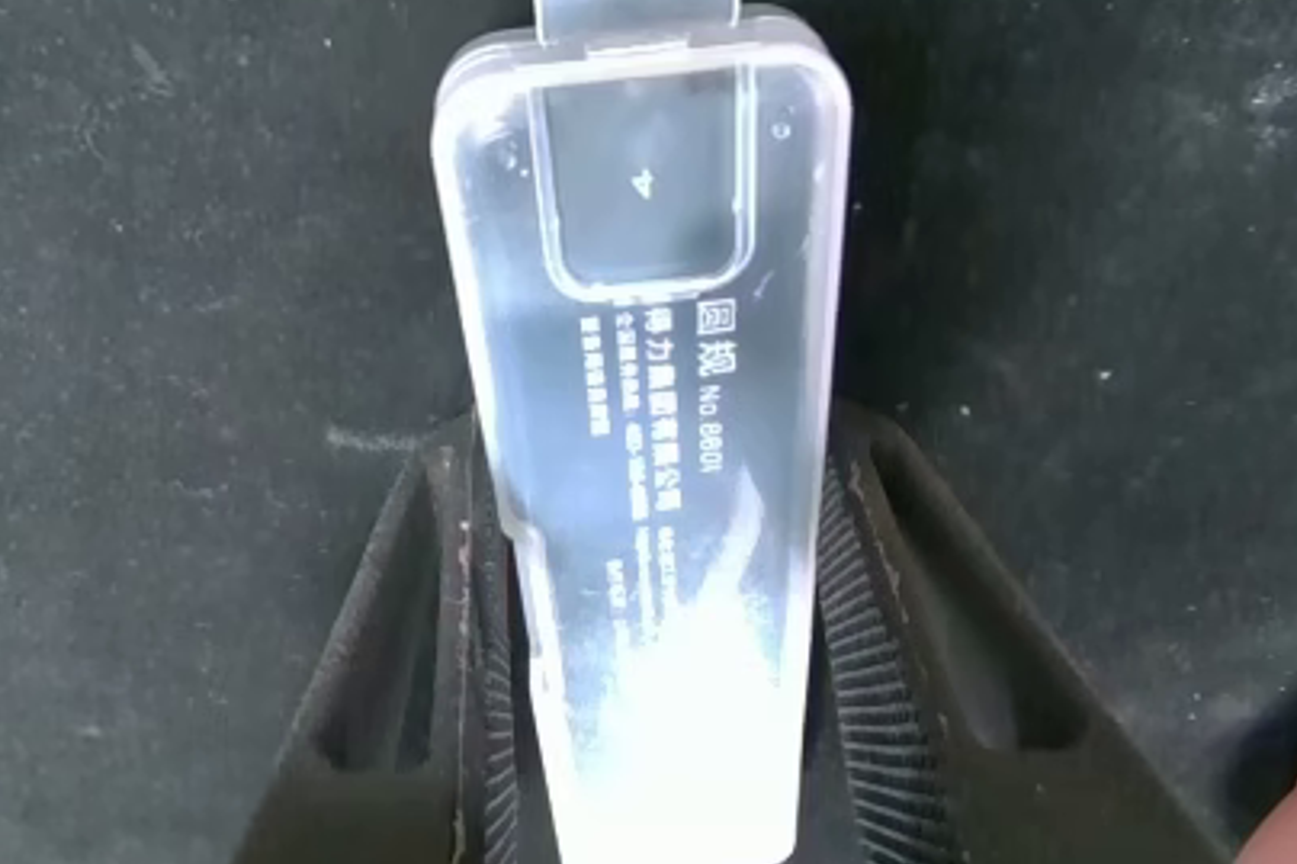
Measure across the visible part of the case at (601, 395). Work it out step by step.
True size ≈ 3.5 cm
Edge pixels: (473, 395), (829, 395)
Size in the image = 829 - 473 = 356 px
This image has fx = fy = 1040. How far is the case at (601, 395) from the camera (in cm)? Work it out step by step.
Distance from the camera = focal length * true size / size in the image = 1040 * 3.5 / 356 = 10.2 cm
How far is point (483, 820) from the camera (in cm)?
7.8
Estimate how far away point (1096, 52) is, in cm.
9.1
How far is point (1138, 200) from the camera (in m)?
0.100
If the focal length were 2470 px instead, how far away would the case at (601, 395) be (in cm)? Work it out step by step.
Distance from the camera = focal length * true size / size in the image = 2470 * 3.5 / 356 = 24.3 cm
